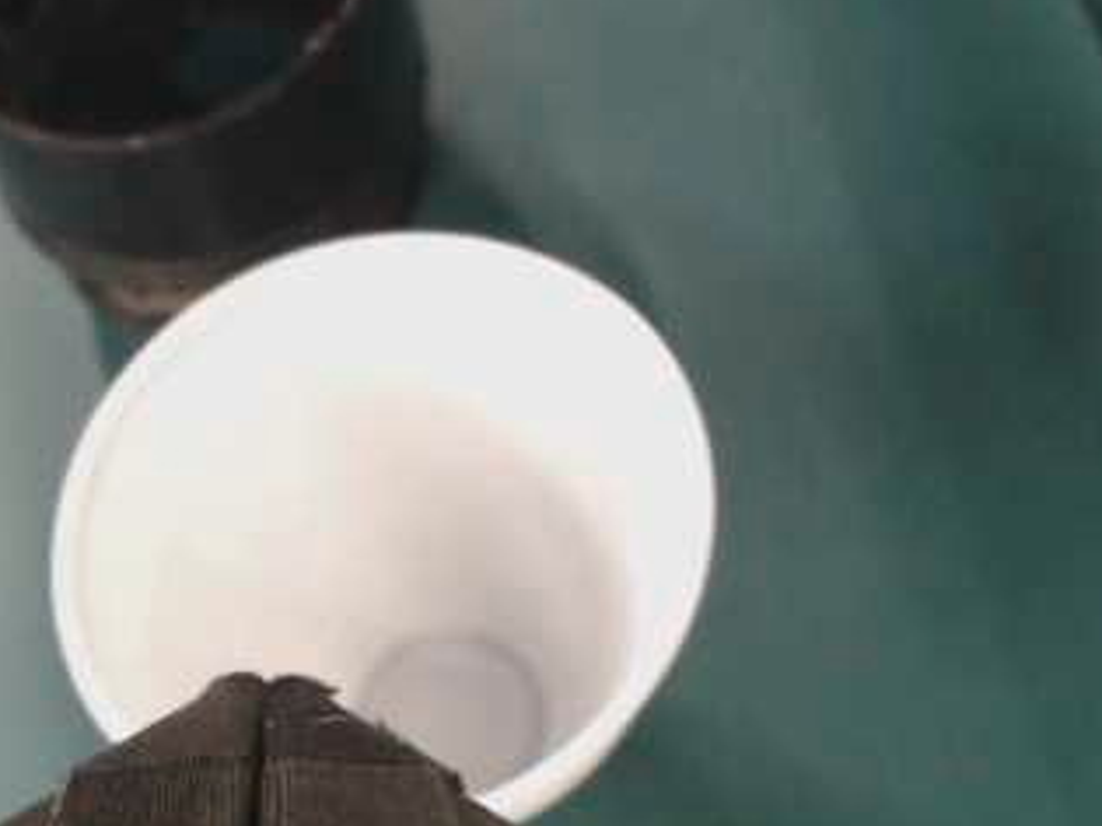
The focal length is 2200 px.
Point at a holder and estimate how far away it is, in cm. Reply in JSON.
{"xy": [162, 36], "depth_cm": 36.4}
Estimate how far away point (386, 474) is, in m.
0.303
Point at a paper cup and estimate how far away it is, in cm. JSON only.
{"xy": [390, 523], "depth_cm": 31.1}
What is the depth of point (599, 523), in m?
0.285
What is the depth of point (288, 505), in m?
0.301
